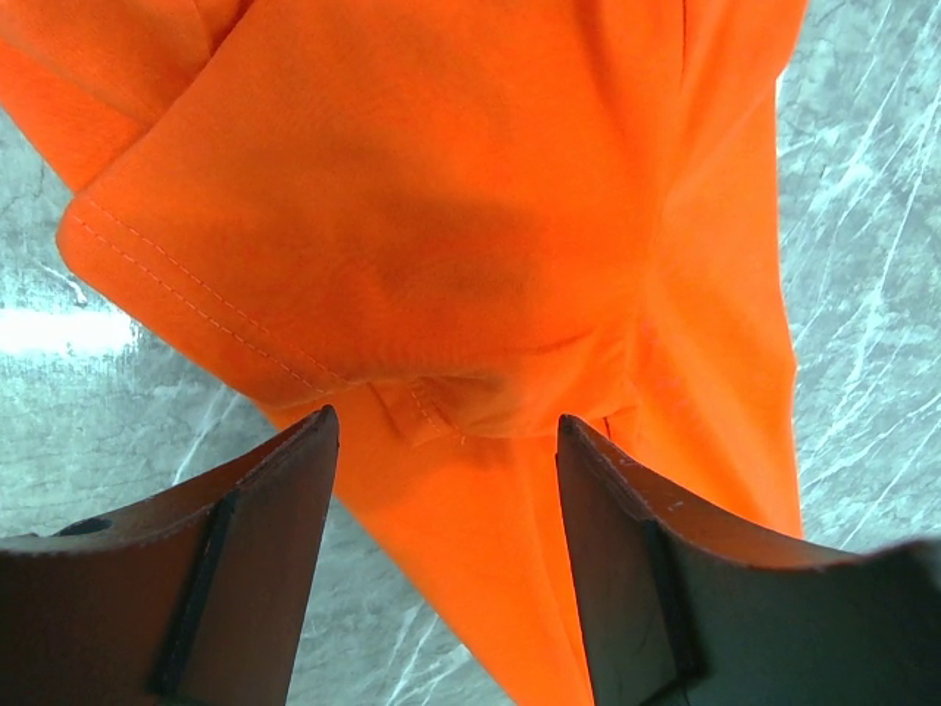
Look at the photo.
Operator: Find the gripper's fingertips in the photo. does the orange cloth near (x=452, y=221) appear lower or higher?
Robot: higher
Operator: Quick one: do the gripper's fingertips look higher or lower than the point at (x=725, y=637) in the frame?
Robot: higher
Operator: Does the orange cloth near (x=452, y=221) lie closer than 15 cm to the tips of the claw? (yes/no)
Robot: yes
